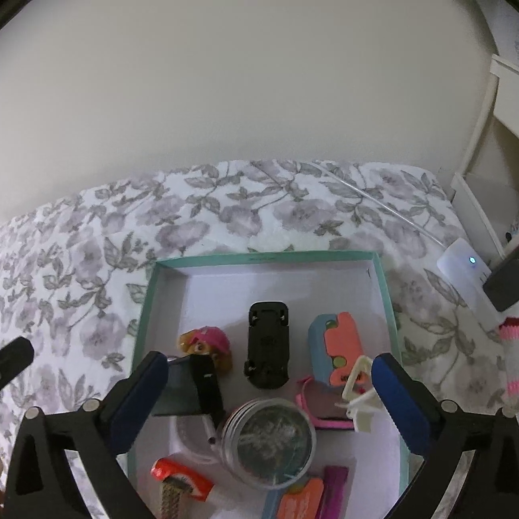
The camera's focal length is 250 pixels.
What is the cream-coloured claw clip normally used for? It is normally used for holding hair in place.
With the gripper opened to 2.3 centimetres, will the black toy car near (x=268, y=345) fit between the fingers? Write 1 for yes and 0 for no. 0
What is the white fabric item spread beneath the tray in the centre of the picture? A floral-patterned cloth
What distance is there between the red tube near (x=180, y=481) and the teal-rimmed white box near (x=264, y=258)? about 21.7 centimetres
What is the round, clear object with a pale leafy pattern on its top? A clear round container
